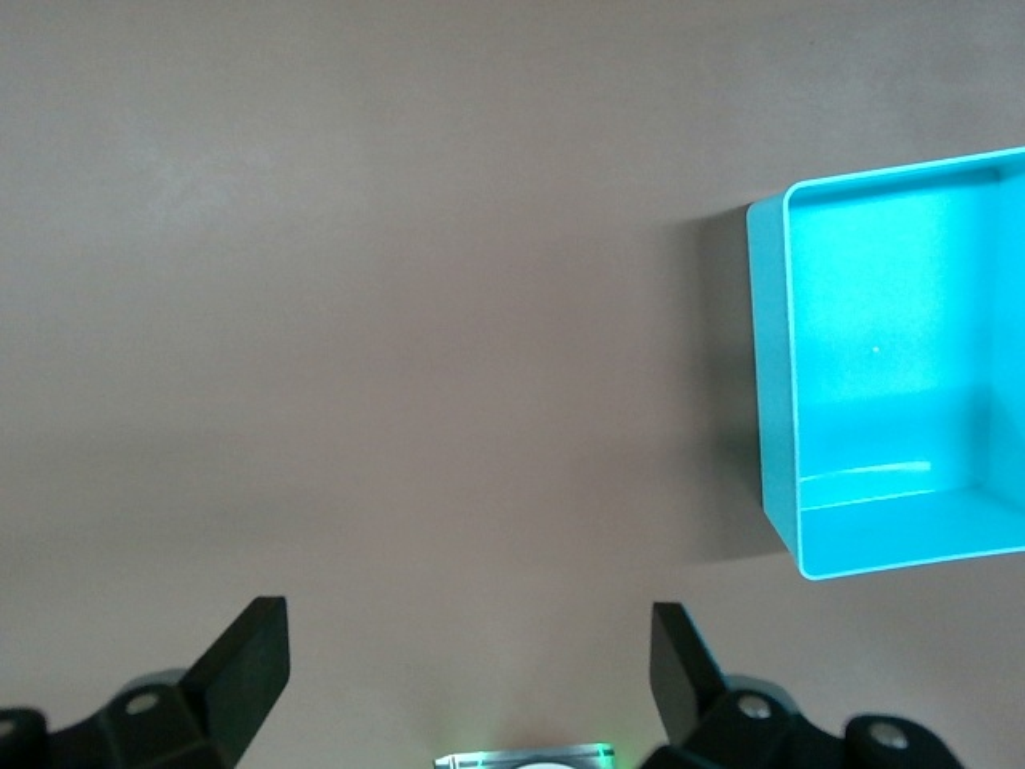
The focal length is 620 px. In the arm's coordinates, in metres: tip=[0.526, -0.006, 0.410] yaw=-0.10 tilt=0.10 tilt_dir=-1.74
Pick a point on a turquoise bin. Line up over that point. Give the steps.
Turquoise bin: at (769, 369)
Going straight down, the gripper lands at: (503, 355)
Offset right in the image ≈ 0.234 m
Offset up in the image ≈ -0.008 m
Image right, in the arm's axes = (cos(yaw), sin(yaw)) = (cos(-0.10), sin(-0.10)) = (0.995, -0.100)
Image up, in the arm's axes = (-sin(yaw), cos(yaw)) = (0.100, 0.995)
Move = offset right × image right + offset up × image up = 0.234 × (0.995, -0.100) + (-0.008) × (0.100, 0.995) = (0.232, -0.031) m
Target = tip + move = (0.526, -0.006) + (0.232, -0.031) = (0.758, -0.037) m
Length of the move = √(0.232² + (-0.031)²) = 0.234 m
Lined up already (within 0.02 m)? 0.234 ≥ 0.02, so no
